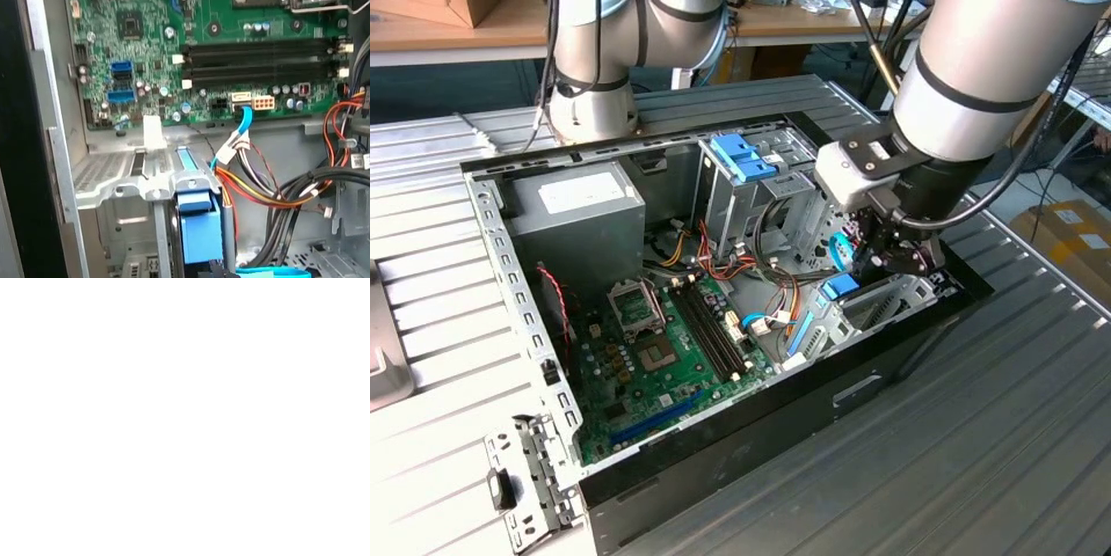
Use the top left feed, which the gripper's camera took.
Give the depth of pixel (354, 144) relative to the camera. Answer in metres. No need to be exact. About 0.29 metres.
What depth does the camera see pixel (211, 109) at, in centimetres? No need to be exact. It's about 30 centimetres away.
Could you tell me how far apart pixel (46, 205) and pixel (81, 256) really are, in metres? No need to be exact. Around 0.03 metres, point to point.
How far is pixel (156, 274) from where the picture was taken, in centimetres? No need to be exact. It's about 30 centimetres away.
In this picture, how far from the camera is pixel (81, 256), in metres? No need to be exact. About 0.16 metres.
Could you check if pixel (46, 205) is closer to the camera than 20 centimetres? yes
